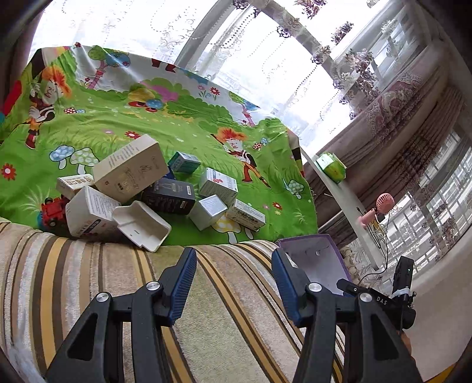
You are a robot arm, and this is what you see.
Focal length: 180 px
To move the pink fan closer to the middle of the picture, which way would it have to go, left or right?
left
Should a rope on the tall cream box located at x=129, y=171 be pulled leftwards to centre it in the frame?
no
